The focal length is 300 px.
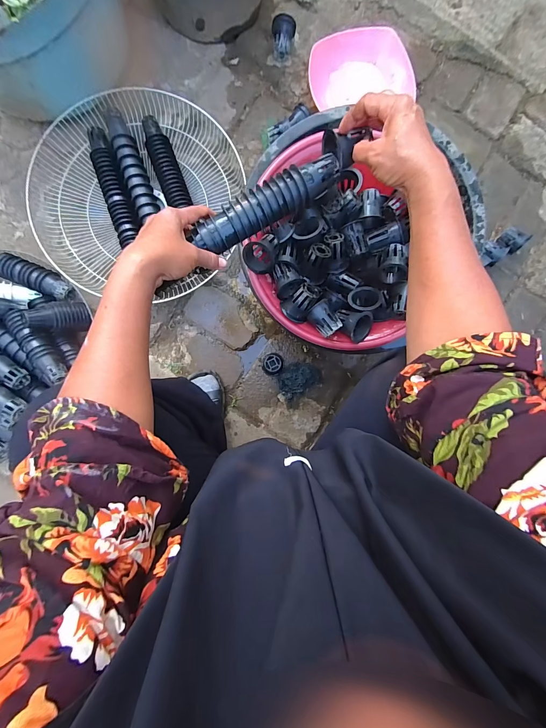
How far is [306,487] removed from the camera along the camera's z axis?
27.7cm

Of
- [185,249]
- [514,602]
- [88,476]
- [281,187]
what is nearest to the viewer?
[514,602]

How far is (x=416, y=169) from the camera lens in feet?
0.954

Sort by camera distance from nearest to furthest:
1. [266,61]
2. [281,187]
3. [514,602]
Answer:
[514,602]
[281,187]
[266,61]

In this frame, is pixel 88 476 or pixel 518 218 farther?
pixel 518 218

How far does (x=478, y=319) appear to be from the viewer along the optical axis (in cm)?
25.7

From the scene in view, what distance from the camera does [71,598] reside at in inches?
6.56

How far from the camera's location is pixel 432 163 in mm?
285

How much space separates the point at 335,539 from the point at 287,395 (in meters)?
0.472

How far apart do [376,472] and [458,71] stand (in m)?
0.977

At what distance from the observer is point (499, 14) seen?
70.4cm

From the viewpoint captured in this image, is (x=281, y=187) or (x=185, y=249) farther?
(x=281, y=187)

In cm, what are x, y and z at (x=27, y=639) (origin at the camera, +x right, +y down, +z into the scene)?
(-12.3, 13.8, 15.1)

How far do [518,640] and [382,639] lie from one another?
59mm

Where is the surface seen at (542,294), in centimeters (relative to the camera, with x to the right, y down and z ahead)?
(67.3, -17.4, 75.1)

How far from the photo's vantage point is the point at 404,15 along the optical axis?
706 mm

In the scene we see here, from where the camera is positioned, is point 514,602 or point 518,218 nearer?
point 514,602

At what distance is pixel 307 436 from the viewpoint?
0.701 meters

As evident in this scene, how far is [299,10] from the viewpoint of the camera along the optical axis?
71.4 cm

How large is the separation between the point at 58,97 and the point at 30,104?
6.2 cm

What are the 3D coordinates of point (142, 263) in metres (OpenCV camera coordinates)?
(-0.122, -0.094, 0.281)

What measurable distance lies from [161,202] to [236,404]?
481 millimetres

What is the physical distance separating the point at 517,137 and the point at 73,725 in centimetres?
113.2
